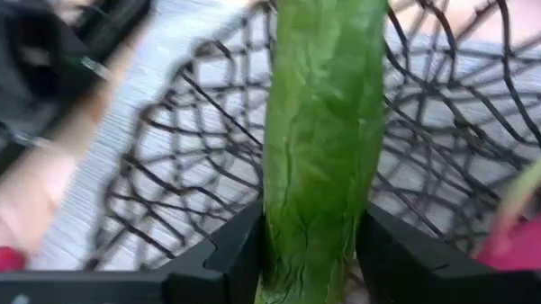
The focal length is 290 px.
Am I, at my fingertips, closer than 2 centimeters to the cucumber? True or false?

false

